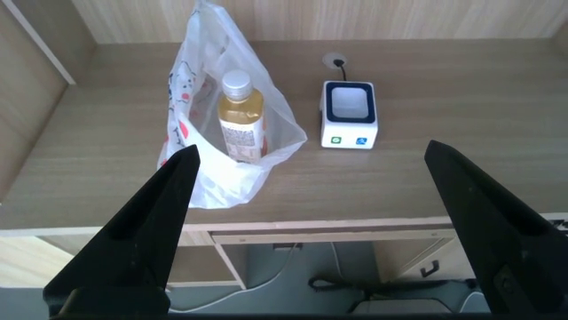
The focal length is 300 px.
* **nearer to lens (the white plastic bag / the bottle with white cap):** bottle with white cap
